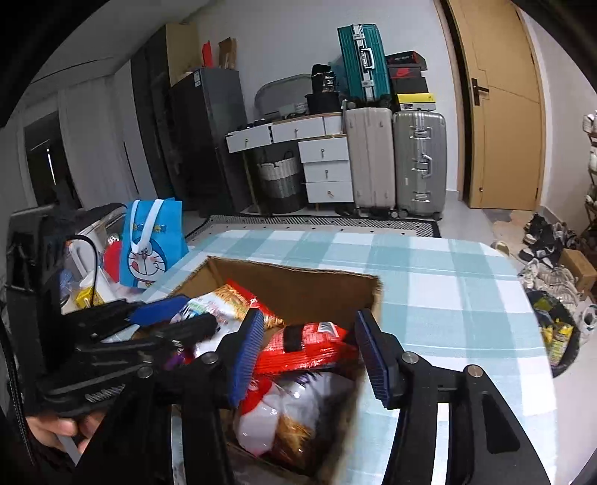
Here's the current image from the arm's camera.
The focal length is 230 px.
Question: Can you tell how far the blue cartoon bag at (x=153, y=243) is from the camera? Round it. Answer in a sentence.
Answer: The depth of the blue cartoon bag at (x=153, y=243) is 48cm.

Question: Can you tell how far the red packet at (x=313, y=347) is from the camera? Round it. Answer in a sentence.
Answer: The depth of the red packet at (x=313, y=347) is 14cm.

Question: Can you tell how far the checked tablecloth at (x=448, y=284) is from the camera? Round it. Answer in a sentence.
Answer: The depth of the checked tablecloth at (x=448, y=284) is 29cm.

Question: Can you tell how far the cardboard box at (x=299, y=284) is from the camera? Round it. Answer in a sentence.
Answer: The depth of the cardboard box at (x=299, y=284) is 21cm.

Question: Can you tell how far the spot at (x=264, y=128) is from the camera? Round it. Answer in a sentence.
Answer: The depth of the spot at (x=264, y=128) is 151cm.

